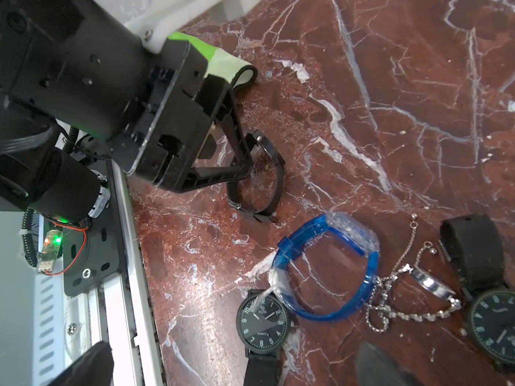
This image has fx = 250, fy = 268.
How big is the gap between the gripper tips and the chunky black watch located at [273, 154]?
16.4 centimeters

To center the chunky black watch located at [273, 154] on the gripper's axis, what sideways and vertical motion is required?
right: 3.5 centimeters and up: 3.2 centimeters

